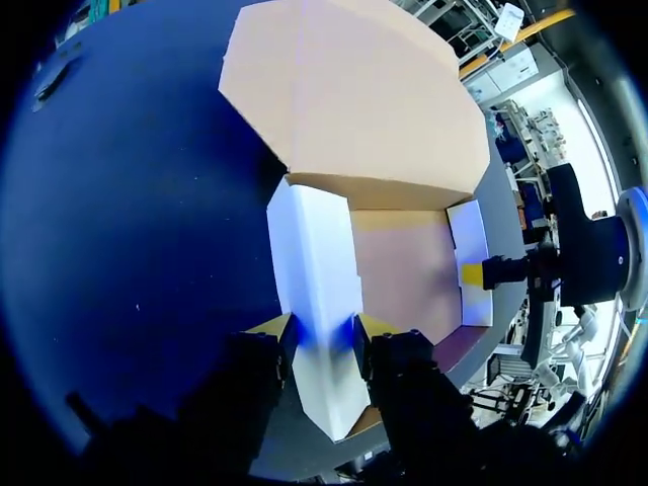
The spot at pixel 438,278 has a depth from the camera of 17.8 centimeters.
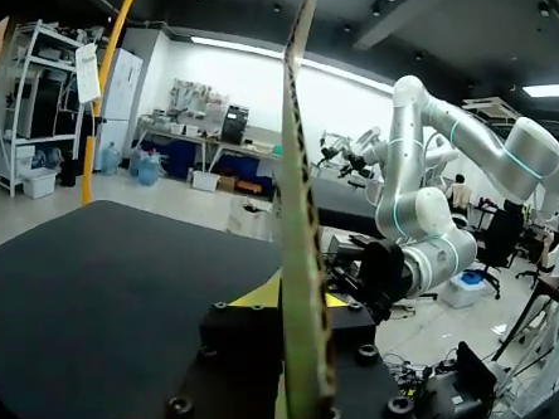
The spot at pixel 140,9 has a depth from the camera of 321.4 centimeters.
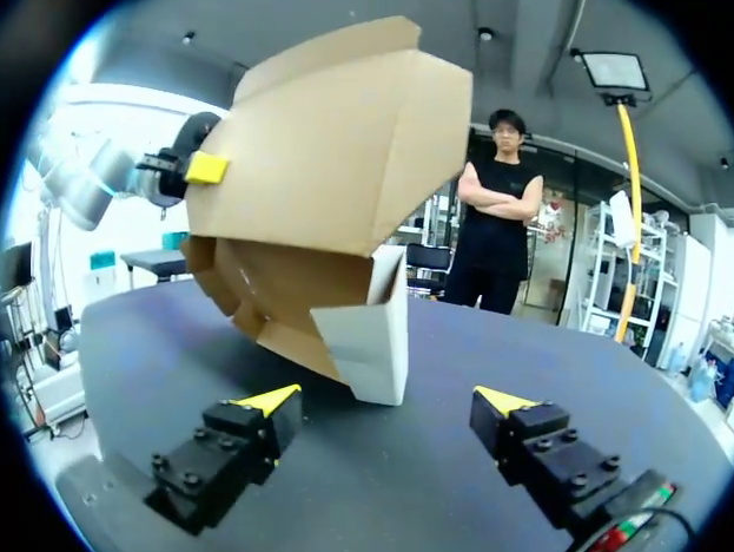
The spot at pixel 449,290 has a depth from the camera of 128.4 centimeters.
